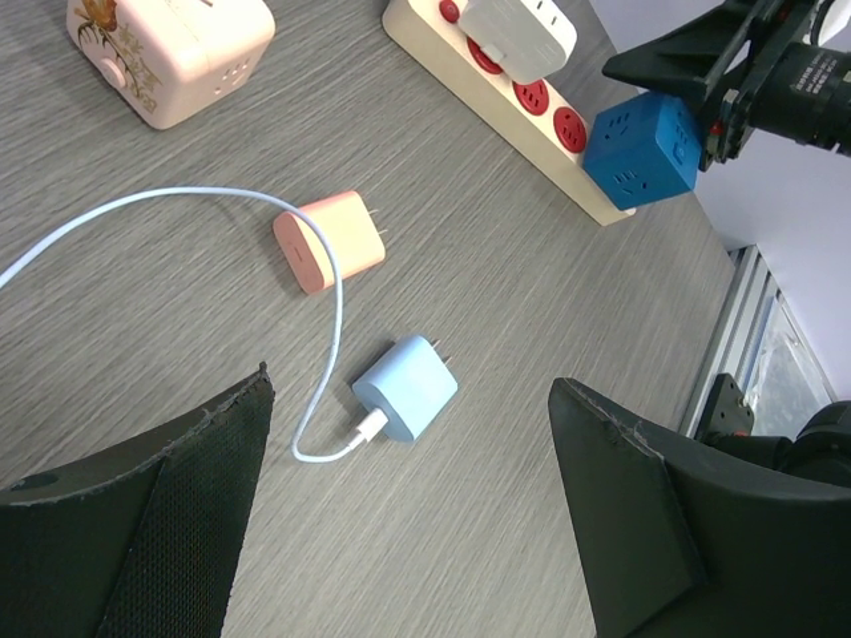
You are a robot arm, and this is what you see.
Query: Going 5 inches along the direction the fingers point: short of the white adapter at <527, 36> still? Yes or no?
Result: yes
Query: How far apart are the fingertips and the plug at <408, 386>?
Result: 5.0 inches
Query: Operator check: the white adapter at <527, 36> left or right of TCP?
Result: right
